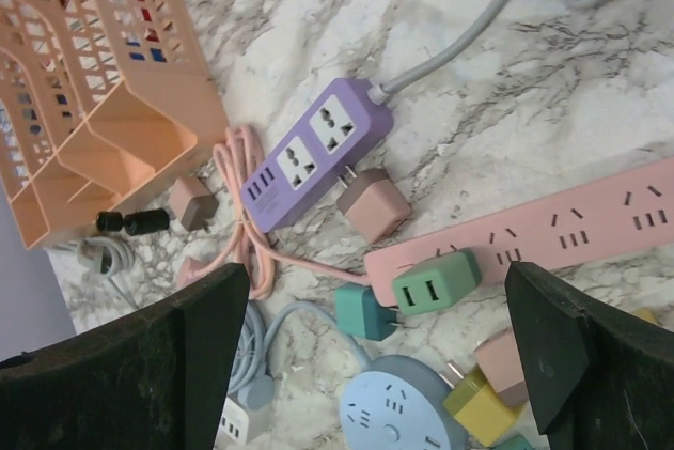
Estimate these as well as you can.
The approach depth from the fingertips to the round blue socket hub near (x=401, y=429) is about 0.9in.
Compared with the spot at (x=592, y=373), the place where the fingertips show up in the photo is higher.
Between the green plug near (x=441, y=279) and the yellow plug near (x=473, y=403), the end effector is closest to the green plug.
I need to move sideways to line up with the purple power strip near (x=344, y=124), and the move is 1.3in left.
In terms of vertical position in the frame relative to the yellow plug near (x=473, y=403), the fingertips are further up.
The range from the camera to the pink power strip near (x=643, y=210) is 9.8in.
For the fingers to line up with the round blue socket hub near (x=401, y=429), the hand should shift 0.3in right.
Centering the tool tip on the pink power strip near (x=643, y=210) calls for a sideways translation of 5.5in right.
